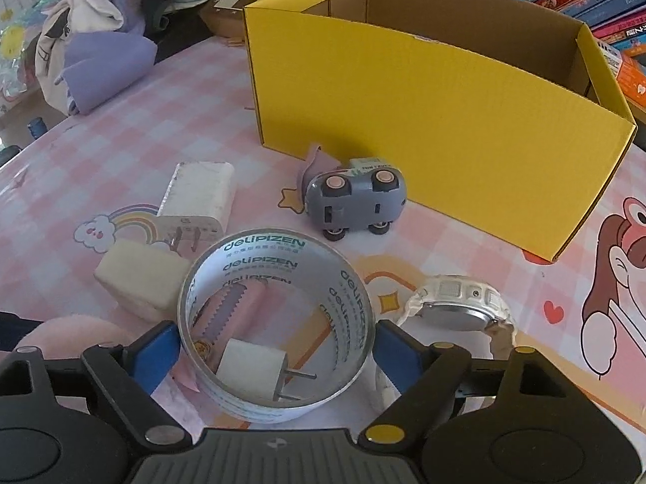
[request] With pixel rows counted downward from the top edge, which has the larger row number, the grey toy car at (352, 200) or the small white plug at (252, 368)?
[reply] The small white plug
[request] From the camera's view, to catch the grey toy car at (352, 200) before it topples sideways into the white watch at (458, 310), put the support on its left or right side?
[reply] Right
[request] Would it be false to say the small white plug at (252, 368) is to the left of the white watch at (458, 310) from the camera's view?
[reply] No
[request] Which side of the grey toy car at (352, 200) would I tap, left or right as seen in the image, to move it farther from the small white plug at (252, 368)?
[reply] Left
